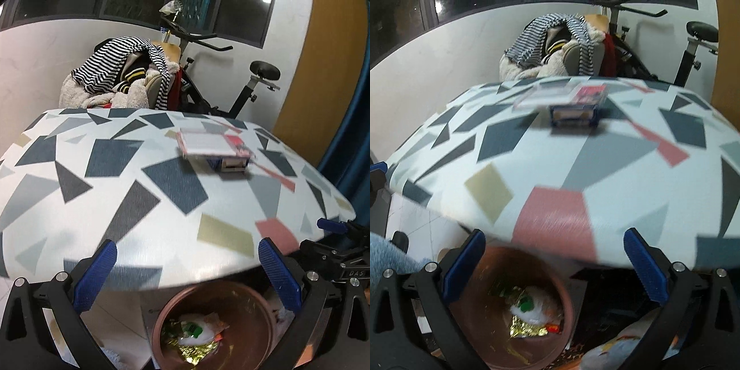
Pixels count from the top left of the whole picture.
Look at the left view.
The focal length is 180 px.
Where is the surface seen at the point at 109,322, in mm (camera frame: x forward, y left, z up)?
(433, 270, -484)

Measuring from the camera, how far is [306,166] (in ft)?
1.67

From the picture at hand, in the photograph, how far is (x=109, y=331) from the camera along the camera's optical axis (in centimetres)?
40.8

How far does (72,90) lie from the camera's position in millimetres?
691

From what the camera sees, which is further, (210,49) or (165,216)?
(210,49)

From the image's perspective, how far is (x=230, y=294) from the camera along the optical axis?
0.34 m

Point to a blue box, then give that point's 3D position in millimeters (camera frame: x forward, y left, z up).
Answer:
(230,163), at (346, -92, 44)

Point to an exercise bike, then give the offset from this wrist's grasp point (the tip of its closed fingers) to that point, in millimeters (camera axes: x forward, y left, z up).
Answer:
(242,100), offset (872, -374, 595)

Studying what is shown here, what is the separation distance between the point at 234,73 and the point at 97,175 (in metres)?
1.34

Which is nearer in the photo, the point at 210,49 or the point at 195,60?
the point at 210,49

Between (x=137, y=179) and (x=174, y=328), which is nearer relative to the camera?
(x=137, y=179)

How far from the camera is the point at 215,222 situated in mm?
250

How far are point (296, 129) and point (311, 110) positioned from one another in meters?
0.12

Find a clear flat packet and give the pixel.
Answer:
[207,144]

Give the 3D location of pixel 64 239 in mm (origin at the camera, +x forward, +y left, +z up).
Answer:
(175, 152, -68)

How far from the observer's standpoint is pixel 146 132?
0.43 m

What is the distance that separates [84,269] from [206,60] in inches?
62.27

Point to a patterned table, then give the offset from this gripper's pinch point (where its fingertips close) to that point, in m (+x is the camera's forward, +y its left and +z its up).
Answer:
(136, 199), offset (0.126, 0.074, 0.017)

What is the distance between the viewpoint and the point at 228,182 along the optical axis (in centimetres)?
33.3

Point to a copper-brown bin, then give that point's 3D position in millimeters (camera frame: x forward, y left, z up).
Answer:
(255, 310), at (306, -164, -291)

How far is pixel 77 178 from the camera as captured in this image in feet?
0.85

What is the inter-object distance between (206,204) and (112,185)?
15.5 centimetres
